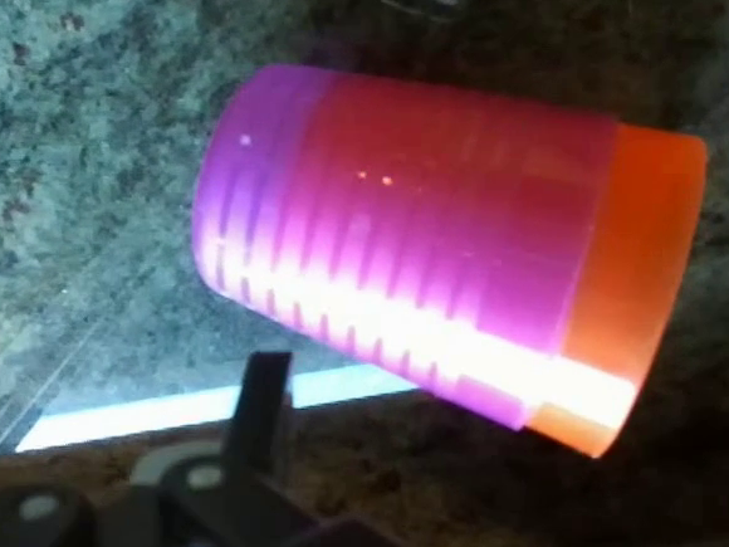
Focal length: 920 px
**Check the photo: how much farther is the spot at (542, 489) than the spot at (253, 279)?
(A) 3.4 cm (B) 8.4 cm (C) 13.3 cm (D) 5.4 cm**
(B) 8.4 cm

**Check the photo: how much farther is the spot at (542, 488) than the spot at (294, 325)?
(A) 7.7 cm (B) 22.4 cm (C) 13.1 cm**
(A) 7.7 cm

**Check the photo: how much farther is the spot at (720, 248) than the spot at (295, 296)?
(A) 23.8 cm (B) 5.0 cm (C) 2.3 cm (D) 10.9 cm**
(B) 5.0 cm

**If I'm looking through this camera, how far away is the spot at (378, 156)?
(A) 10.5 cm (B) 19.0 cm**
(B) 19.0 cm

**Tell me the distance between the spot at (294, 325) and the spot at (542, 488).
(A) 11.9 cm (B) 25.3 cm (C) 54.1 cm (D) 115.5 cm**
(A) 11.9 cm

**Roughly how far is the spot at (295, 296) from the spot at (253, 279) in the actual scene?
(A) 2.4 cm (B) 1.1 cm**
(B) 1.1 cm

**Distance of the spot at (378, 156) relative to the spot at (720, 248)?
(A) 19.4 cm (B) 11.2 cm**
(B) 11.2 cm

